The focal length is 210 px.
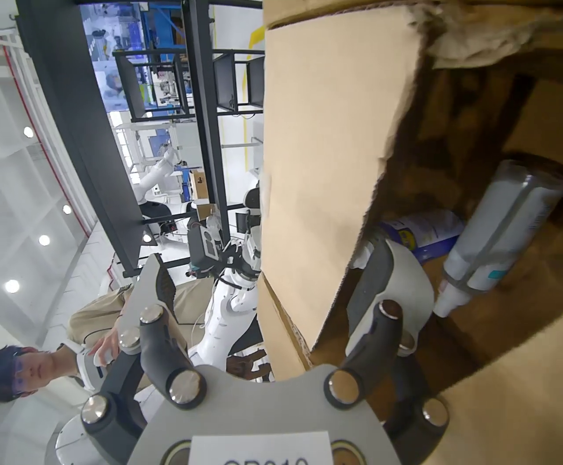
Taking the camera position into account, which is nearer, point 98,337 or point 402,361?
point 402,361

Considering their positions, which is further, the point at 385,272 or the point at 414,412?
the point at 385,272

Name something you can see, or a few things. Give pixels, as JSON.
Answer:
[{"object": "clear bottle", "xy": [497, 237]}]

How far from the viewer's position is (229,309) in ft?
1.491

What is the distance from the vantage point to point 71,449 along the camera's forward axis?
0.348 m

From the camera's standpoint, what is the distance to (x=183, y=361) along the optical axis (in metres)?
0.066

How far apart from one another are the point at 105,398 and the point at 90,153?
2.164 feet

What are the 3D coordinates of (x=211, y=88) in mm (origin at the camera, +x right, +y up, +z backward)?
(-152, 330, -476)

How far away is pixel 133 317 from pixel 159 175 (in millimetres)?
1575

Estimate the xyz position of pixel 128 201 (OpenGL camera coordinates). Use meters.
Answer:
(-0.515, 0.103, -0.722)

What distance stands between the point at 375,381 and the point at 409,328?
27 millimetres

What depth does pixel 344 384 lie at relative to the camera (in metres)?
0.056

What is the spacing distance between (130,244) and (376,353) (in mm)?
778

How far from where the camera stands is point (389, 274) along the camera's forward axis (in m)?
0.082

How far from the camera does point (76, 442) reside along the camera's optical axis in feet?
1.170

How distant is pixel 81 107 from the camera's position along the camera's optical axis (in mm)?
489

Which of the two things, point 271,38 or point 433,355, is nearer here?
point 271,38

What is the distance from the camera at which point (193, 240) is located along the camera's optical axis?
336 mm
